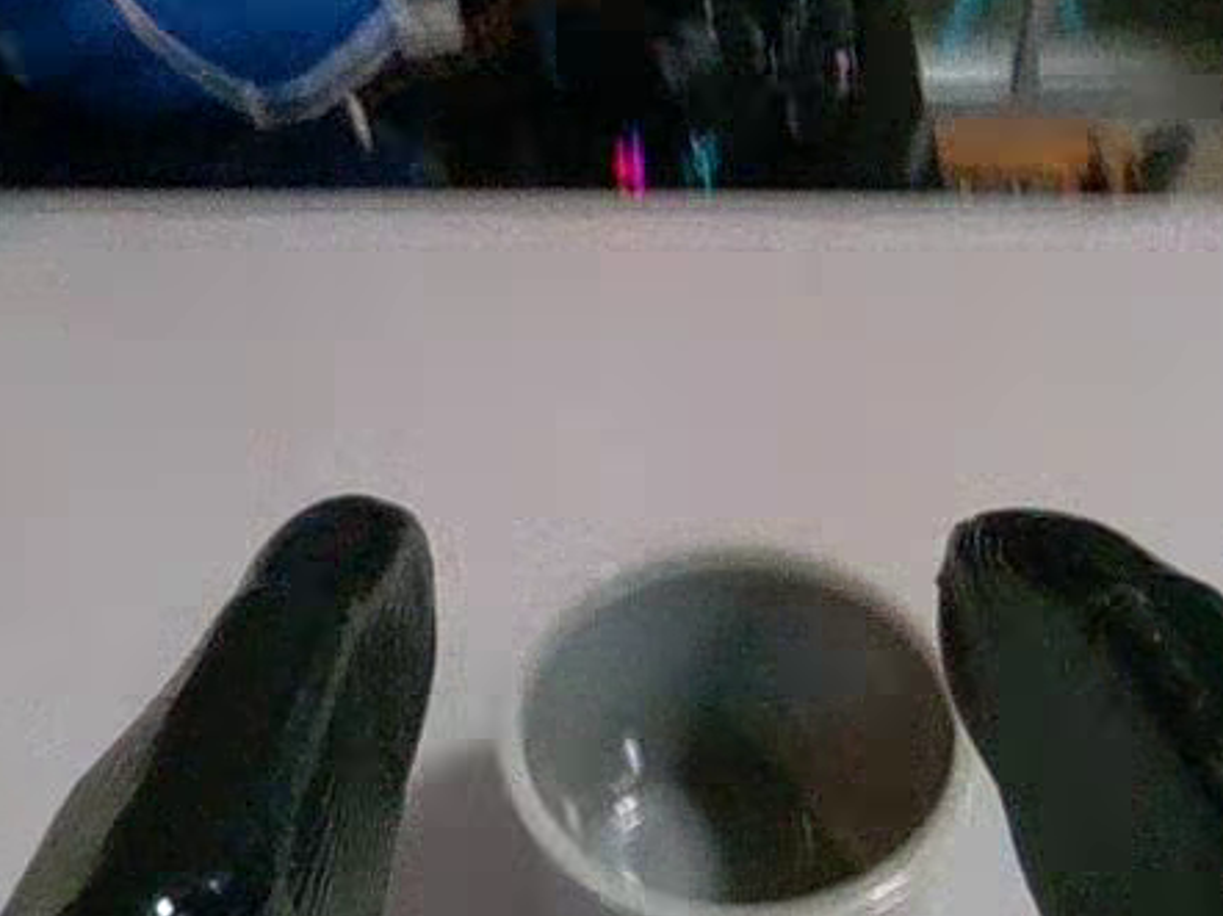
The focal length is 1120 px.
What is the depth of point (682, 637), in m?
0.24
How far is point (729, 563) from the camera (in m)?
0.23
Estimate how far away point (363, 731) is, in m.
0.07
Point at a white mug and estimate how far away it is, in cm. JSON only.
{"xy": [731, 756], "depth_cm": 26.4}
